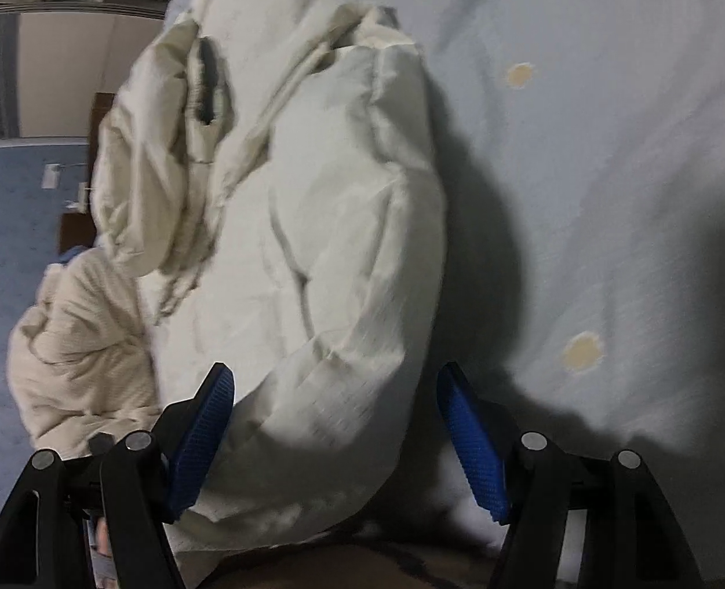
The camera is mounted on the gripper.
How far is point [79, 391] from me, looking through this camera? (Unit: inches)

About 27.1 in.

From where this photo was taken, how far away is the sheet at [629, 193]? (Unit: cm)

About 8.5 cm.

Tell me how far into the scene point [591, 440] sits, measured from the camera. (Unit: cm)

About 9.4 cm.

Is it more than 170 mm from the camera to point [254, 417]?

No.

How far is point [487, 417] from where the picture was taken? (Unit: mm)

About 88 mm.

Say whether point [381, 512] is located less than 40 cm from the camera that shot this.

Yes.

